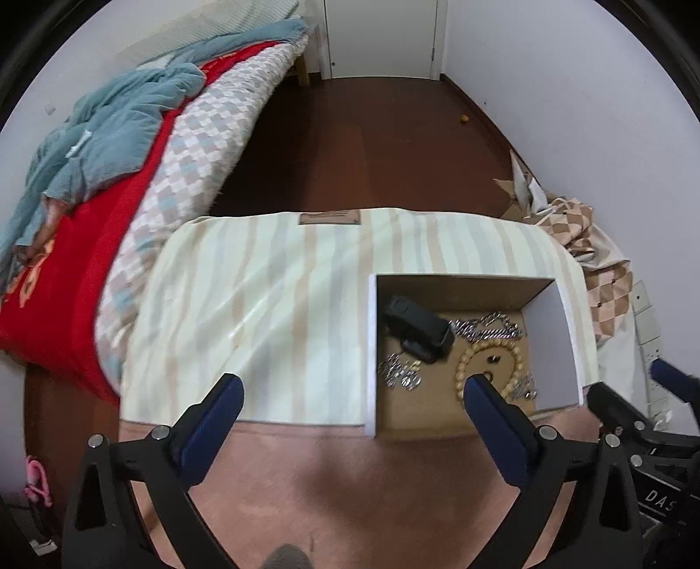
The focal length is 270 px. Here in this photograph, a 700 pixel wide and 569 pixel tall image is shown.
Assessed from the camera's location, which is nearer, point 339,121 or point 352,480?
point 352,480

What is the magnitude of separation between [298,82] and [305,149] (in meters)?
1.058

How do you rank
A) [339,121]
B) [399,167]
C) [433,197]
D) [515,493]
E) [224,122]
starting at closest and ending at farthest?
[515,493]
[224,122]
[433,197]
[399,167]
[339,121]

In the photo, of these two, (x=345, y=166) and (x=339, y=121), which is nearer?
(x=345, y=166)

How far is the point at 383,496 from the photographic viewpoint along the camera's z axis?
0.188 meters

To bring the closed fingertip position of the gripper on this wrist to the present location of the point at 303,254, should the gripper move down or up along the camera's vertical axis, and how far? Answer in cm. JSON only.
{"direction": "up", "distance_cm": 8.1}

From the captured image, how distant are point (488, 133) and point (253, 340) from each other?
1.597 meters

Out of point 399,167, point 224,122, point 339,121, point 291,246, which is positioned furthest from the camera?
point 339,121

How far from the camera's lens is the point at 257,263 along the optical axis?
0.947 ft

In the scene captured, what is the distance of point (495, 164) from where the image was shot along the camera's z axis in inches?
40.93

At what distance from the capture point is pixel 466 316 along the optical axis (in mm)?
255

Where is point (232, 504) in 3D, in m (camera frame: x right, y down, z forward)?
(-0.115, 0.198, 0.181)

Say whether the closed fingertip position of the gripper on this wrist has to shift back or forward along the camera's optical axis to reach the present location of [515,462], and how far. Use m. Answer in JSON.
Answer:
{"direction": "back", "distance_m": 0.068}

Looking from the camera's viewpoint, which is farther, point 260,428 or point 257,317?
point 257,317

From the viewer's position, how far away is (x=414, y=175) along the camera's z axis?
39.01 inches

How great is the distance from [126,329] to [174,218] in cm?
18.9

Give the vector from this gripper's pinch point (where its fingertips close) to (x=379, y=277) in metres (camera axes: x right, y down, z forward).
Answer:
(0.021, -0.050, 0.074)

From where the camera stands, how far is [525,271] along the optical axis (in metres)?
0.273

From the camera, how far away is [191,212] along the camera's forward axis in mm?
370

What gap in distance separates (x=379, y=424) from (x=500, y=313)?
0.167 metres

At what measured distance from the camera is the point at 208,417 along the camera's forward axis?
77 mm

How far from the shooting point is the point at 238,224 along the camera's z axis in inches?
12.73

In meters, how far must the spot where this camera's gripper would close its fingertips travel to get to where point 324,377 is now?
0.117

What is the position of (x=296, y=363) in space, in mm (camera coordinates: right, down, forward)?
(-52, 61, 241)

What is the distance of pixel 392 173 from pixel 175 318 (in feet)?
3.188

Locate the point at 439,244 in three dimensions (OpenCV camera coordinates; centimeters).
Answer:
(10.1, -6.1, 29.5)

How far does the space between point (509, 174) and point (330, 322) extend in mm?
1226
